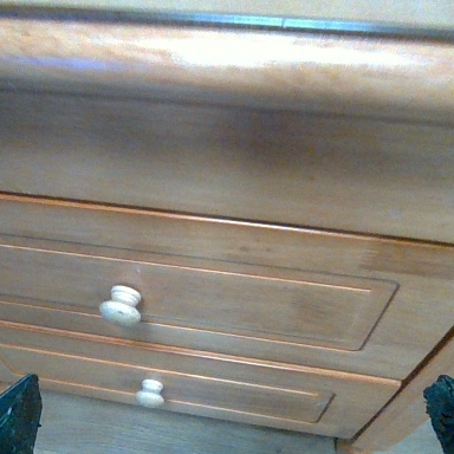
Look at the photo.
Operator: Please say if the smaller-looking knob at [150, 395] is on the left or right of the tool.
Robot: left
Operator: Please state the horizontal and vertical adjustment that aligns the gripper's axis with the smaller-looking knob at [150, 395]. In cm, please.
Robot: left: 4.0cm; down: 20.7cm
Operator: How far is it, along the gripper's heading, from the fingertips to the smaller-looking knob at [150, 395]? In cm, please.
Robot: about 21.4cm
